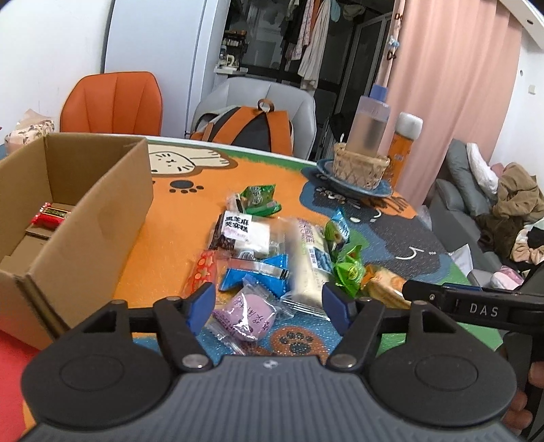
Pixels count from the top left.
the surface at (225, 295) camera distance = 21.8 cm.
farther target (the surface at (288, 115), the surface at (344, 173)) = The surface at (288, 115).
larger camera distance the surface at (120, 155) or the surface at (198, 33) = The surface at (198, 33).
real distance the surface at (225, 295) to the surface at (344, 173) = 33.6 cm.
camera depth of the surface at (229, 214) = 27.5 cm.
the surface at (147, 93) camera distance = 88.1 cm.
